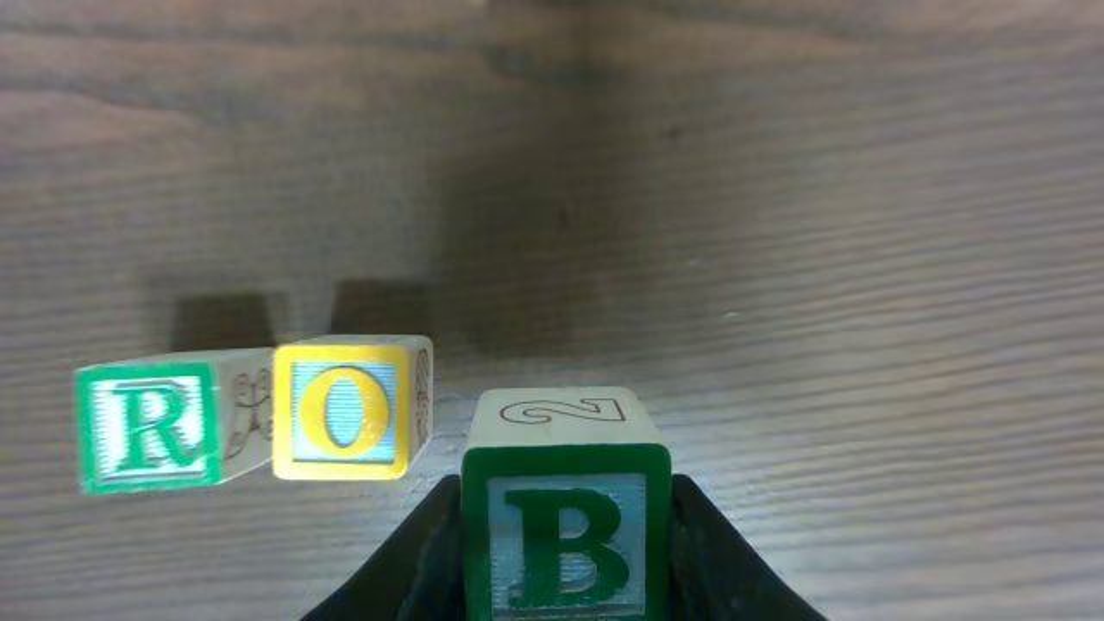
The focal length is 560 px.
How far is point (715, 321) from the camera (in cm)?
15.5
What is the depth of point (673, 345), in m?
0.155
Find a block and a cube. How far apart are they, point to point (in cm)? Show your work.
Block: at (564, 475), depth ~ 7.8 cm
Cube: at (175, 407), depth ~ 12.1 cm
Gap across the image ~ 8.4 cm
Depth gap = 12.1 - 7.8 = 4.3 cm
Straight-line distance = sqrt(gap across the image**2 + depth gap**2) = sqrt(8.4**2 + 4.3**2) = 9.4 cm
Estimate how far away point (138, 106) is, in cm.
14.8
